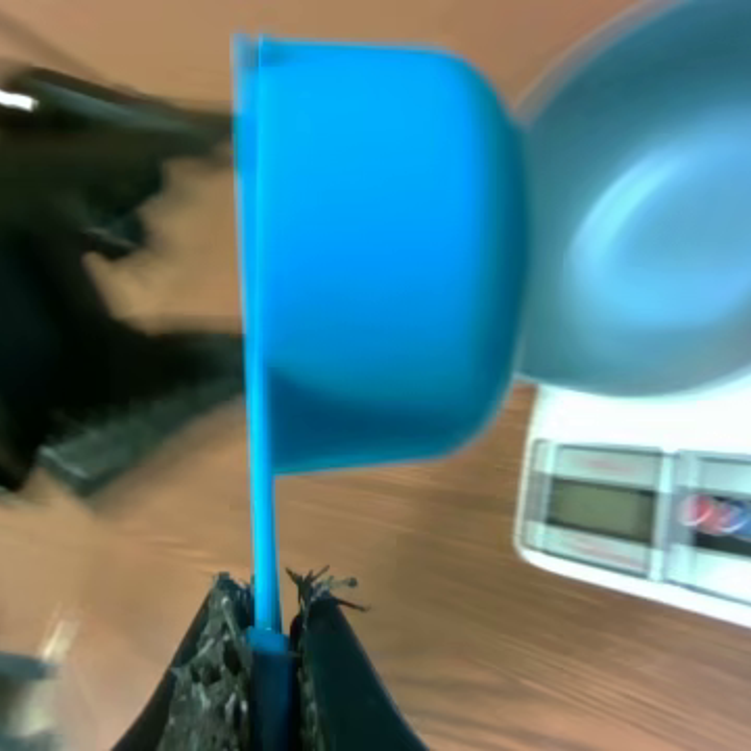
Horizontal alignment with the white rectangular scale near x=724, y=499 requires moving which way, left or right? Going by the photo, right.
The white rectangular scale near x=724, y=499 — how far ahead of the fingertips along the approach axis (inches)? Around 5.9in to go.
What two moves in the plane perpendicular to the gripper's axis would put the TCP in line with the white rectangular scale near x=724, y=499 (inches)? It's 6.7in to the right and 3.3in down.
